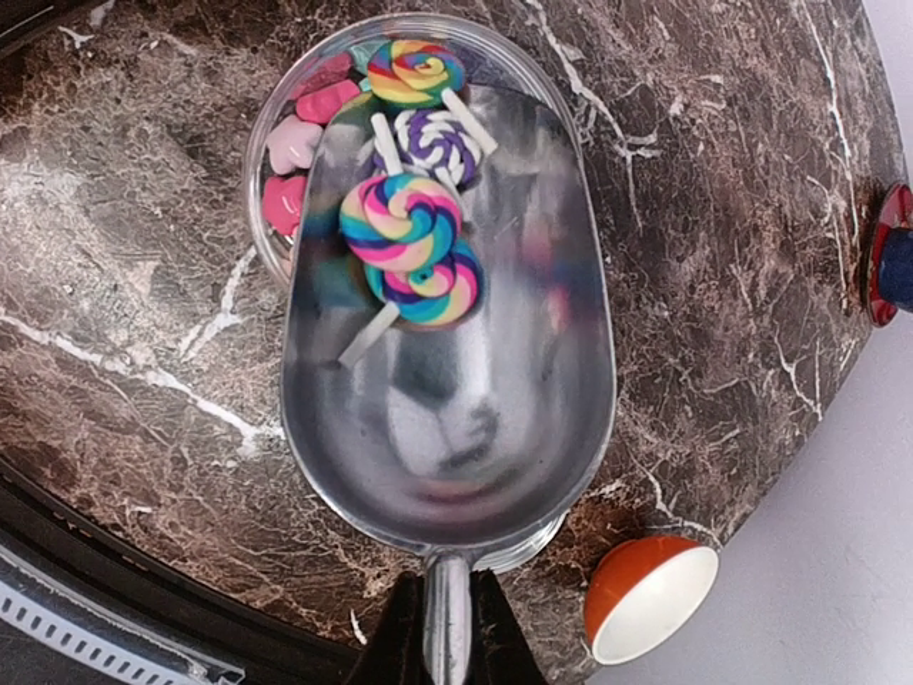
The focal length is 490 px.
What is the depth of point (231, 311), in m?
0.193
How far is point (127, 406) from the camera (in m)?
0.188
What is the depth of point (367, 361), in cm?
10.8
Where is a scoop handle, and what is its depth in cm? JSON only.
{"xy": [448, 602], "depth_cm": 7.6}
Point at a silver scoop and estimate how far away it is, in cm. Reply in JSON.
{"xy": [464, 434], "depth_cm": 10.9}
